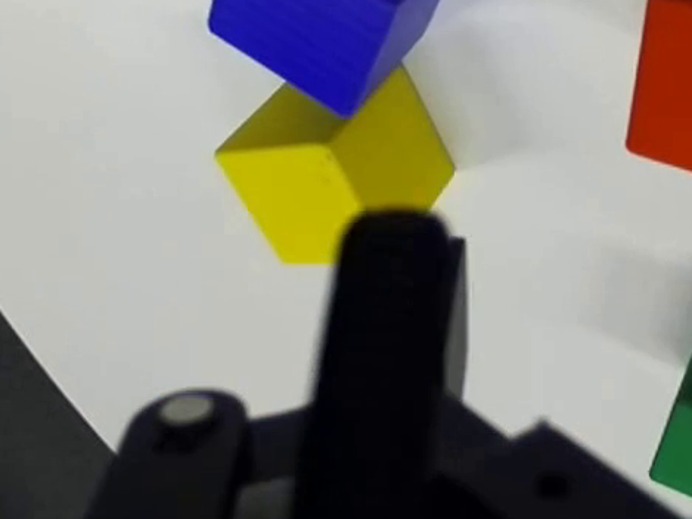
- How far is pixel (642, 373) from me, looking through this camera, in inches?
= 15
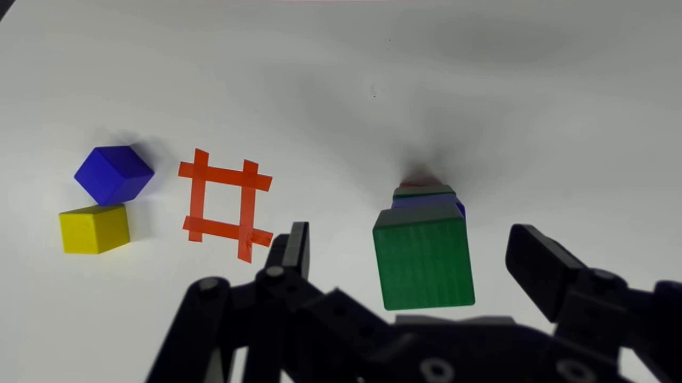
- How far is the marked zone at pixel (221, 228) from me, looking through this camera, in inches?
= 18
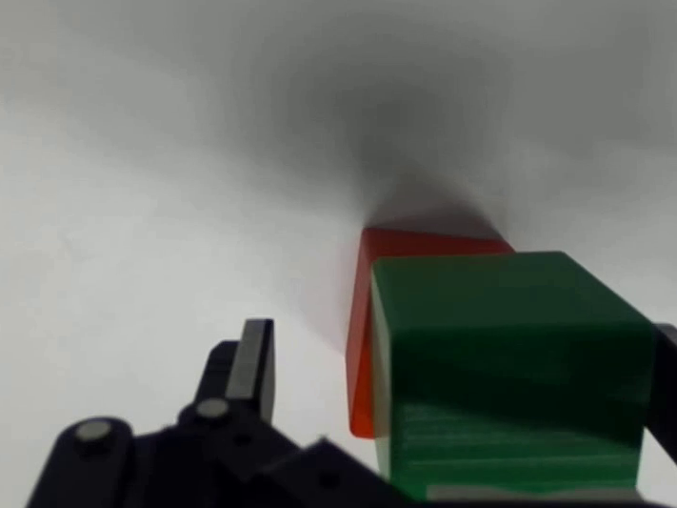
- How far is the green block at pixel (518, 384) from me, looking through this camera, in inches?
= 5
